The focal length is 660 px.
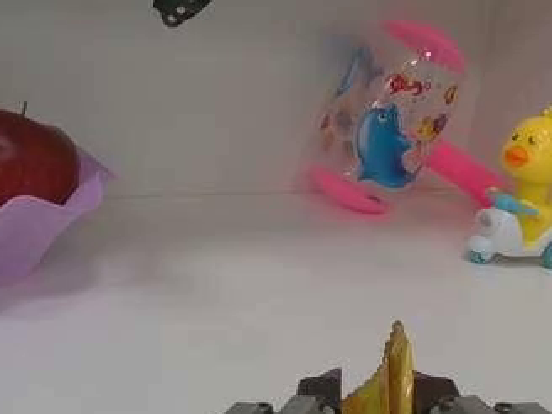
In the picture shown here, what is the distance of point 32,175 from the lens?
1.267 feet

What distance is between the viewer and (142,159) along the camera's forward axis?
600 mm

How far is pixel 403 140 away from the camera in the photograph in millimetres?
615

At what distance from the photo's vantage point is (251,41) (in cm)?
62.0

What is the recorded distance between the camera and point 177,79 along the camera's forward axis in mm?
596

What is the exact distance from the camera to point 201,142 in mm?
623

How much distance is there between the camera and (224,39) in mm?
608

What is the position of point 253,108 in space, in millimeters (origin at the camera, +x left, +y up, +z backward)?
(20, 93, -640)

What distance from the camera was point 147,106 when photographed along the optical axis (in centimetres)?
58.9

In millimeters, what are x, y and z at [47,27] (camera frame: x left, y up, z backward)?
(174, 138, -534)

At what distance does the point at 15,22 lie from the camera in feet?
1.718
